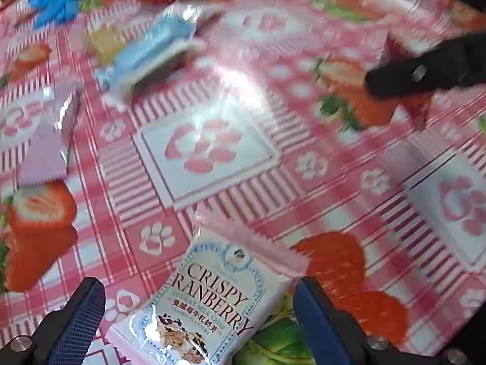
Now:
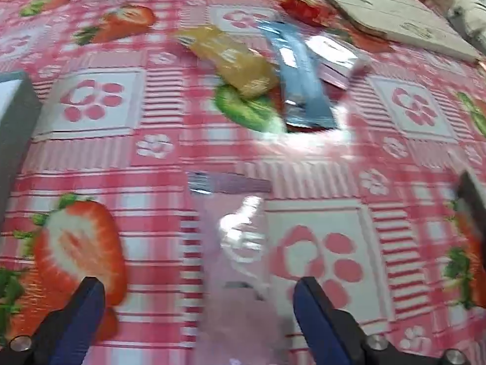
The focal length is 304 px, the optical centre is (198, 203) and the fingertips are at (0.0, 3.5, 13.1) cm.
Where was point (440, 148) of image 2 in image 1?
[295, 39]
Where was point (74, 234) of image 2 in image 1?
[33, 197]
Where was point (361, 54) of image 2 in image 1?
[212, 5]
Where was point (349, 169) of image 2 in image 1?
[211, 79]
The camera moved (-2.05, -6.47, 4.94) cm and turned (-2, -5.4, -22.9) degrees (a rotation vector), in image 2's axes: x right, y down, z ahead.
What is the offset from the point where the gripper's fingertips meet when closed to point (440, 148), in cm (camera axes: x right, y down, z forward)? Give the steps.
In image 1: (295, 39)
Lens distortion: too large to triangulate
Estimated depth ≈ 17.0 cm
Right of the camera ≈ 18.0 cm
Down from the camera ≈ -4.1 cm
From the fingertips = (right, down, depth) - fingertips = (18.0, -4.1, 17.0) - (0.0, 3.5, 13.1) = (18.0, -7.6, 3.9) cm
Between the fingers? no
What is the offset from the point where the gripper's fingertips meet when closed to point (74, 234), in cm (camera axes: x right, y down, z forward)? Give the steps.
In image 1: (33, 197)
Lens distortion: too large to triangulate
Estimated depth ≈ 14.0 cm
Right of the camera ≈ -6.1 cm
Down from the camera ≈ 1.5 cm
From the fingertips = (right, down, depth) - fingertips = (-6.1, 1.5, 14.0) - (0.0, 3.5, 13.1) = (-6.1, -2.0, 0.9) cm
Between the fingers? no
